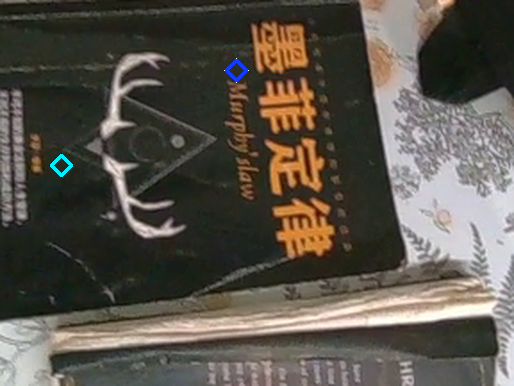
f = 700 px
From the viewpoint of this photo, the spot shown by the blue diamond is 34.0cm away.
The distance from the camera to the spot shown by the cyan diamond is 31.8cm.
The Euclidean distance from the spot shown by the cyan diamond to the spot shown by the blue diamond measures 9.5cm.
